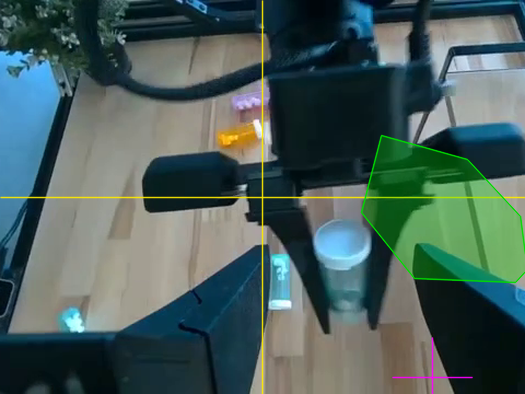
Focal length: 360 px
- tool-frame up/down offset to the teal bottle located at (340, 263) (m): 0.040 down
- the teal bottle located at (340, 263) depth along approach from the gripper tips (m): 0.063
